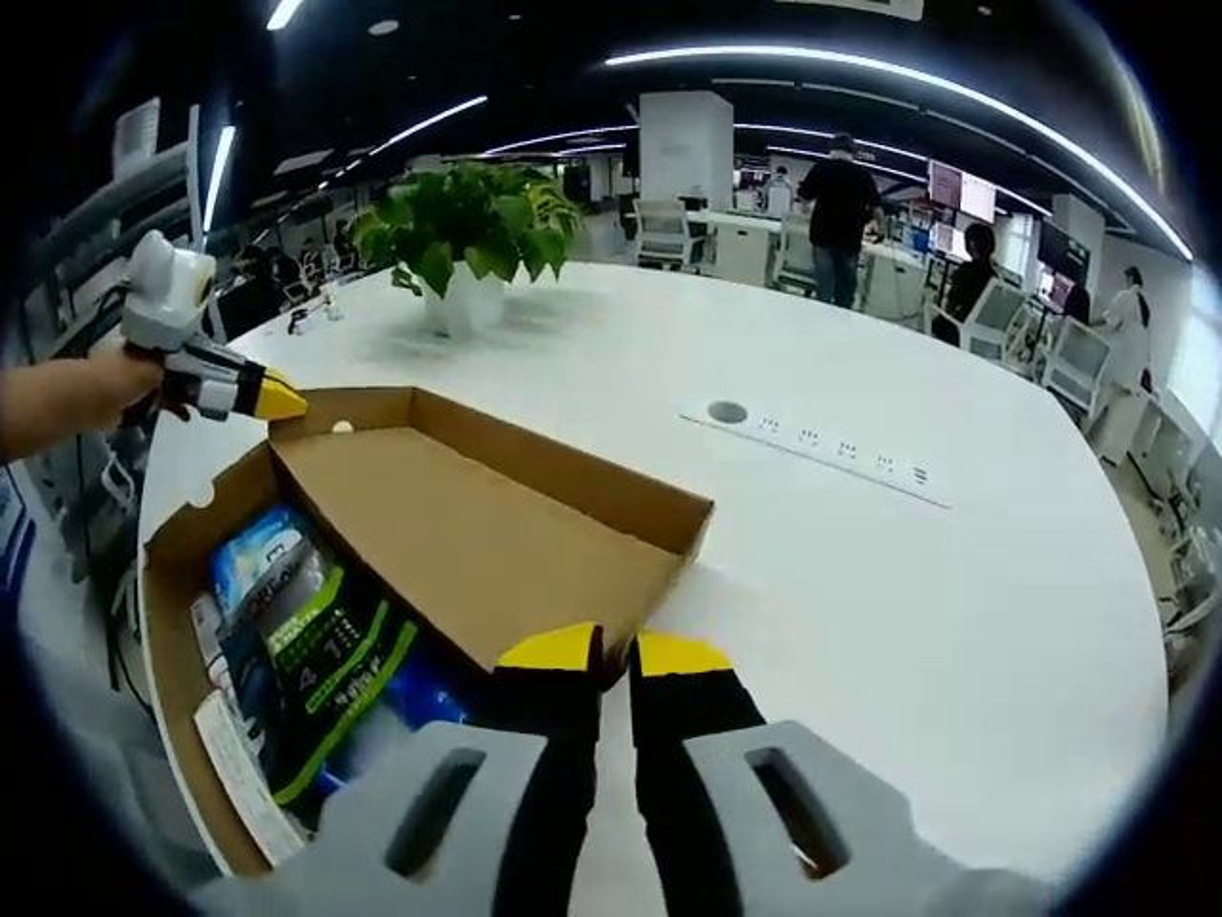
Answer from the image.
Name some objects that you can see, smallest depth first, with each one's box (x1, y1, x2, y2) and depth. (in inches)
blue plastic package: [317, 642, 468, 797], 4.9 in
brown cardboard box: [141, 390, 712, 875], 8.4 in
green potted plant: [351, 162, 580, 336], 18.7 in
white office chair: [773, 214, 817, 296], 100.8 in
white office chair: [634, 199, 705, 273], 115.0 in
white office chair: [768, 181, 794, 218], 161.0 in

